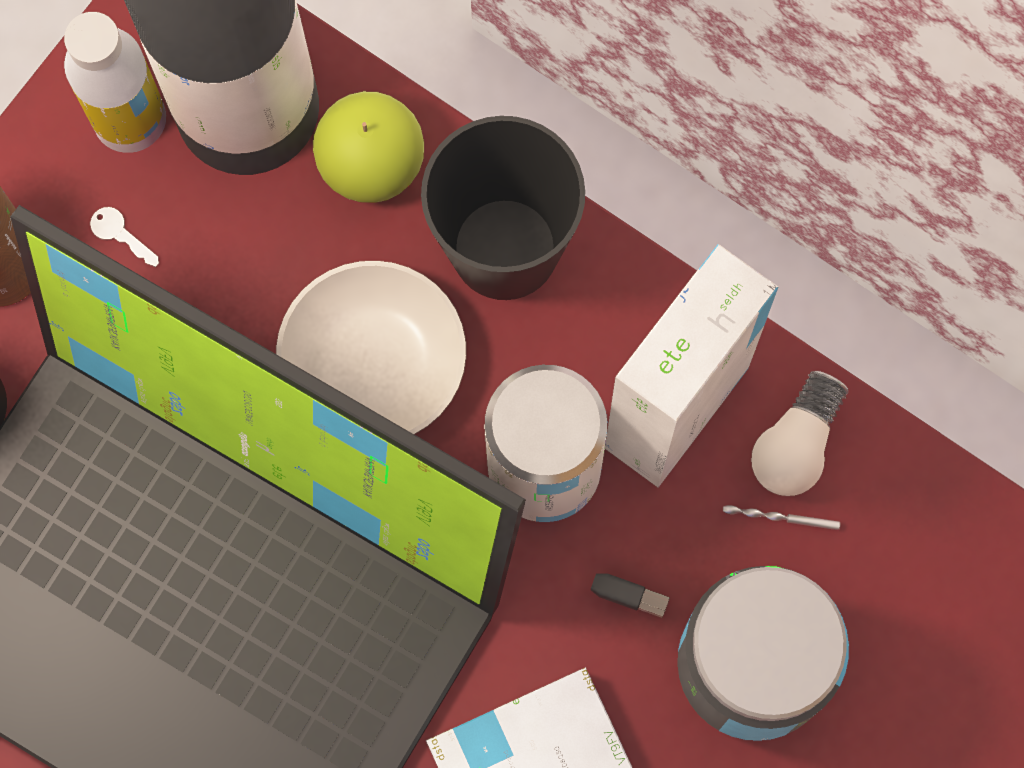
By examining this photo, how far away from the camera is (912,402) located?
2265mm

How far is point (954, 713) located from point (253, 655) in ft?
1.319

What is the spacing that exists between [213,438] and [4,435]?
128 millimetres

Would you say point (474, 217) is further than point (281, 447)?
Yes

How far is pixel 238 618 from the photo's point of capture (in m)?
1.362

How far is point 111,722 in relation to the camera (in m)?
1.350

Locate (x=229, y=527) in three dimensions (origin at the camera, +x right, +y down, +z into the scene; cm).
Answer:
(-16.3, 8.3, 137.5)

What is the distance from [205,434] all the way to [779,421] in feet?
1.085

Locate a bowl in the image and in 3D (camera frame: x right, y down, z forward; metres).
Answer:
(378, 340), at (-0.079, -0.026, 1.410)

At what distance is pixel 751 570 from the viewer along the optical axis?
1.284 metres

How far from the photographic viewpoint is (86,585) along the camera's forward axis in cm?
136.8

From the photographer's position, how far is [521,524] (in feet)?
4.552

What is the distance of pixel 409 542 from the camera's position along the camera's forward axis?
4.359 feet

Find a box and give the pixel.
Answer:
(688,364)

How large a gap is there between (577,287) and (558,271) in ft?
0.049

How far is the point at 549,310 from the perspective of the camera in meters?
1.418

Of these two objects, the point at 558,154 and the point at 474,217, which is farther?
the point at 474,217

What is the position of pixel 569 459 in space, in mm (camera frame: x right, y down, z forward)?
(31, 40, 1272)
